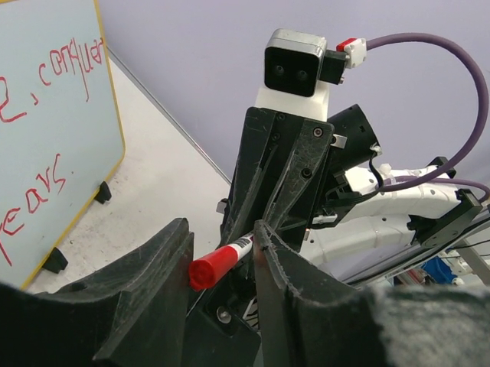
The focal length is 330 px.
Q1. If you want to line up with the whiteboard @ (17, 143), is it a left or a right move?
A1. left

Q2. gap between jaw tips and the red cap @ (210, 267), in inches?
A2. 1.1

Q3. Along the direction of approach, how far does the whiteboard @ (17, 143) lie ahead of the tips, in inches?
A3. 6.7

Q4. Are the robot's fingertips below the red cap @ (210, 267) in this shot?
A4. no

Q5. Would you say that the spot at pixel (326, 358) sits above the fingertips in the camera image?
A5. no

